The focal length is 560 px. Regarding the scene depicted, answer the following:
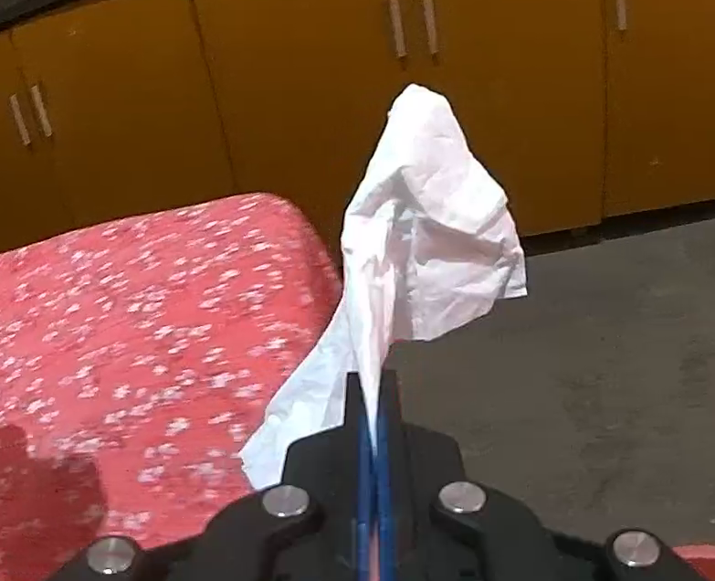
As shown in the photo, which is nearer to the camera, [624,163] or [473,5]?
[473,5]

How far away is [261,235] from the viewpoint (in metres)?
0.443

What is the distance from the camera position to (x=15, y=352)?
14.38 inches

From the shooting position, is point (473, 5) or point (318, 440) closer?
point (318, 440)

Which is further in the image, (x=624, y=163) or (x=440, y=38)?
(x=624, y=163)

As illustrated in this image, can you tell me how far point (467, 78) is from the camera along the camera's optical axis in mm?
981

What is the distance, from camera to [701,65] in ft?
3.154

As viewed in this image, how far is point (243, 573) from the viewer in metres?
0.067

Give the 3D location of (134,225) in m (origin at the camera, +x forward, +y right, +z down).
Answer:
(0.496, -0.210, -0.059)

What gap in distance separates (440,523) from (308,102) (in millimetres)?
997

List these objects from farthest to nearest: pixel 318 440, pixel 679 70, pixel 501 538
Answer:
pixel 679 70, pixel 318 440, pixel 501 538

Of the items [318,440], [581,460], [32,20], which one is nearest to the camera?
[318,440]

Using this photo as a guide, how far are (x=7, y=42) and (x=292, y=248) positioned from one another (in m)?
0.887

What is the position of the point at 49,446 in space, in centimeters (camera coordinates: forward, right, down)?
(28.2, -17.8, 9.3)

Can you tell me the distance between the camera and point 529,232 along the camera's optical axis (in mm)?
1182

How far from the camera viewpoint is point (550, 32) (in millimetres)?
931

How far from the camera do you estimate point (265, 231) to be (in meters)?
0.449

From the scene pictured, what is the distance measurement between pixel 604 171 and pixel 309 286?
92.6cm

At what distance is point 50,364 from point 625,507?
2.417 feet

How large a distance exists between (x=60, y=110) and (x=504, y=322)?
3.208ft

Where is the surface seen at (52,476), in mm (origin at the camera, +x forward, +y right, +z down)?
(263, -166, 104)

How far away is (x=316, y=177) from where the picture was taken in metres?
1.082

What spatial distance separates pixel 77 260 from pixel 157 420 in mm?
243
